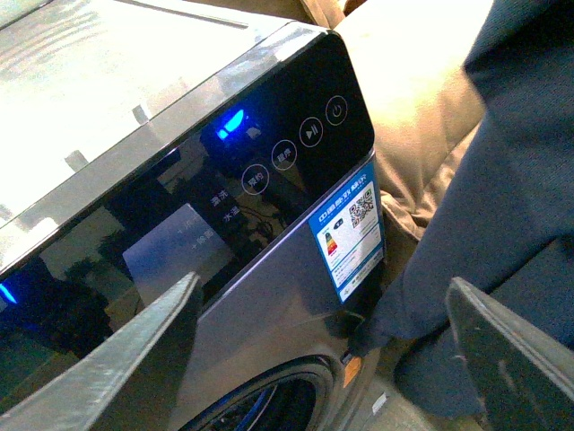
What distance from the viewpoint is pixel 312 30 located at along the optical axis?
0.208m

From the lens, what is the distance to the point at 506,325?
78mm

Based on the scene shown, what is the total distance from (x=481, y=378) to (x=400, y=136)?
11.53 inches

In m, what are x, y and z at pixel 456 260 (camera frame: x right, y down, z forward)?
(0.111, 0.026, 0.232)

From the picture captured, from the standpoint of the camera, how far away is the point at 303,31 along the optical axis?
8.27 inches

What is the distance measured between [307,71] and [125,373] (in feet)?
0.600

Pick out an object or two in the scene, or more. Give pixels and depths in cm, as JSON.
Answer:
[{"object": "blue-and-white label", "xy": [350, 228], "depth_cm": 29.0}, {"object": "black control panel", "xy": [269, 153], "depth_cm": 20.6}]

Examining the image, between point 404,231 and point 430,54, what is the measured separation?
202 millimetres

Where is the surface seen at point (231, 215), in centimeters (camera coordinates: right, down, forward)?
(-3.1, -0.3, 20.6)

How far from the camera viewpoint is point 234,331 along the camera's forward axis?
25.5 centimetres

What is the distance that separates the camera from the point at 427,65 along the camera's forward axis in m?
0.377

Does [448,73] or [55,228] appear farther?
[448,73]

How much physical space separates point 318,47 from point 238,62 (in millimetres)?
47

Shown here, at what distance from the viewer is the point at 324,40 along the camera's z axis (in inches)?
8.02

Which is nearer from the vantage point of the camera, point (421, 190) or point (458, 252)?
point (458, 252)

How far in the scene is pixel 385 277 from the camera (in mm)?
389

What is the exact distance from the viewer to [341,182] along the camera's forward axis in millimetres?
253

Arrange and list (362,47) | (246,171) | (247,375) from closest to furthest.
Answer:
1. (246,171)
2. (247,375)
3. (362,47)
